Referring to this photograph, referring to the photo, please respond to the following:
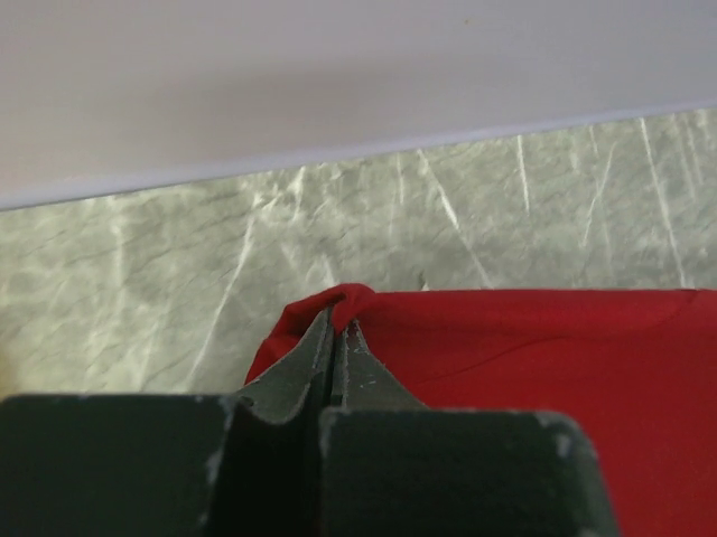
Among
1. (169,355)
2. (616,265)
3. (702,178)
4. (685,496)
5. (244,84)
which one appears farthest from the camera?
(702,178)

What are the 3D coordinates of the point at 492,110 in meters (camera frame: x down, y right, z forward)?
(-0.111, 0.093, 0.301)

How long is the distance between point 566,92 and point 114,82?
28.7 cm

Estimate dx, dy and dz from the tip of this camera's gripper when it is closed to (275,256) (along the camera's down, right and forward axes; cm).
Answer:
(-2.6, -4.1, 10.0)

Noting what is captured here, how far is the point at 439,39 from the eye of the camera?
0.681 feet

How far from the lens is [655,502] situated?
0.241 meters

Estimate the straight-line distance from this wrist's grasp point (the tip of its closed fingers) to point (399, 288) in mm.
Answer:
125

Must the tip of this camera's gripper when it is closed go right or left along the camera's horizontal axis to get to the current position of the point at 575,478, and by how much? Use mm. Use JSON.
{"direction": "right", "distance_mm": 21}

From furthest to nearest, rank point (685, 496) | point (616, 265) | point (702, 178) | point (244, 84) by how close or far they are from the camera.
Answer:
point (702, 178) → point (616, 265) → point (685, 496) → point (244, 84)

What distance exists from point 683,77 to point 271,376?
432 mm

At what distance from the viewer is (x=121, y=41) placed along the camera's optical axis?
15.2 cm

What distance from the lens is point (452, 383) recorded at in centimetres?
22.0

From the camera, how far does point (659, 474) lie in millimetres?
243

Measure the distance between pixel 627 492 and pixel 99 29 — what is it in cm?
32.5

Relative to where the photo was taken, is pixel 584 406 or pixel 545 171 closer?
pixel 584 406

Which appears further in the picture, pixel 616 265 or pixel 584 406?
pixel 616 265

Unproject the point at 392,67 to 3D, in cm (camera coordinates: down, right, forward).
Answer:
(-10.2, 1.8, 21.8)

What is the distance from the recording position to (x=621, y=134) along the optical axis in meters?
0.379

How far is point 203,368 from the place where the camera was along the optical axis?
0.727 ft

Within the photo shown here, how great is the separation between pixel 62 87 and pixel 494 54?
0.204 metres

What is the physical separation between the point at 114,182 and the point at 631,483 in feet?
1.063

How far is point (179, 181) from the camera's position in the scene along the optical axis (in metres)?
0.242

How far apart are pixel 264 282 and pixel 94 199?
9.7 centimetres

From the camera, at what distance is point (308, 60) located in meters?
0.193

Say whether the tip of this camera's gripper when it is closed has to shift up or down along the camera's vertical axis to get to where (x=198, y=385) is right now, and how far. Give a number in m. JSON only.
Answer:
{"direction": "down", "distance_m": 0.040}

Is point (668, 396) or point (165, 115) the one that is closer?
point (165, 115)

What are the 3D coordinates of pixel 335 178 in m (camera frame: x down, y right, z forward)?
(-0.058, -0.013, 0.275)
